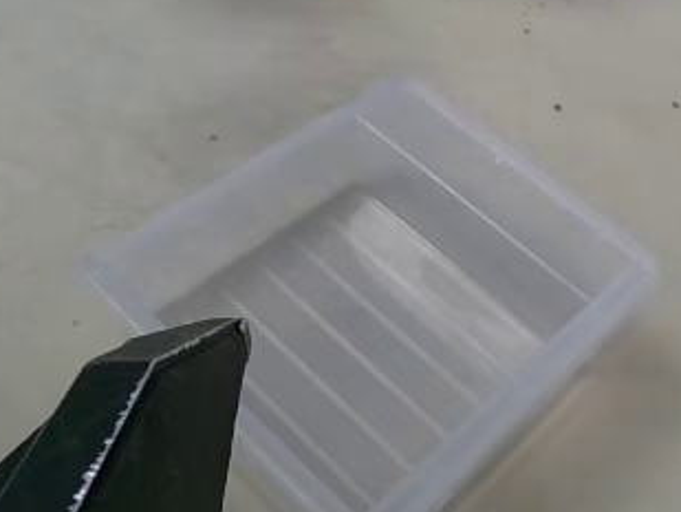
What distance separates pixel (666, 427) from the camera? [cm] 22.0 cm
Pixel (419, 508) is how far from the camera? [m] 0.182 m
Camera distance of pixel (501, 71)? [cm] 30.3 cm
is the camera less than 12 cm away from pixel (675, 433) no
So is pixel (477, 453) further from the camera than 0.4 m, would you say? no
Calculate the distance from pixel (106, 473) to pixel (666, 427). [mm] 186 mm
